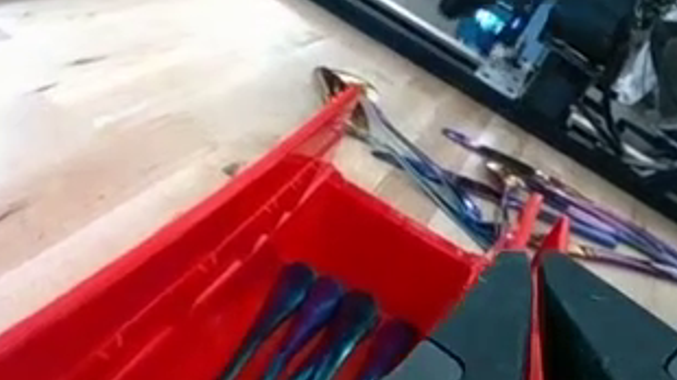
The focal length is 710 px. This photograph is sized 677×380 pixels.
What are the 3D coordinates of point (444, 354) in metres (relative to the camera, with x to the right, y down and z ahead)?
(0.011, 0.016, 0.071)

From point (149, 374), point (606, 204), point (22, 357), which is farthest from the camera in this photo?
point (606, 204)

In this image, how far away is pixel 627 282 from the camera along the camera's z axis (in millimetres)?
548

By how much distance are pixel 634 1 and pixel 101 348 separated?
1.997 ft

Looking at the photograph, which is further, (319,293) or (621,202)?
(621,202)

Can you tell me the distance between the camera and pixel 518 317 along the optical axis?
7.9 cm

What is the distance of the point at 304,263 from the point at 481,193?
233 mm

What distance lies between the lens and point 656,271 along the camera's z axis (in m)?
0.588

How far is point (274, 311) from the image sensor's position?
342 mm

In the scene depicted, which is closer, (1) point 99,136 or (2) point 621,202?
(1) point 99,136

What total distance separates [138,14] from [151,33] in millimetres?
29

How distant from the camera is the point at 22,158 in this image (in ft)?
1.233

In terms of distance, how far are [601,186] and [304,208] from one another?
1.524ft

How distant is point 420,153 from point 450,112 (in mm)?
134

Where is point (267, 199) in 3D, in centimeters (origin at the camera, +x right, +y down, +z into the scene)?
(-2.5, 0.3, 27.8)

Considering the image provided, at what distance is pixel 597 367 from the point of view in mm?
69

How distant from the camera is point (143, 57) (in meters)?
0.516

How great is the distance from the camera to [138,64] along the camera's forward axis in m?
0.505

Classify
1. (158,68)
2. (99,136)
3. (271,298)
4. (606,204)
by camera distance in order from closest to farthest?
1. (271,298)
2. (99,136)
3. (158,68)
4. (606,204)

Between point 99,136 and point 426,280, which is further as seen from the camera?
point 99,136

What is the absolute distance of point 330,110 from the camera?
1.029ft

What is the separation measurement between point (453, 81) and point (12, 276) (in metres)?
0.549

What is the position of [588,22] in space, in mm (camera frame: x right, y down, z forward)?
(246, -165, 663)
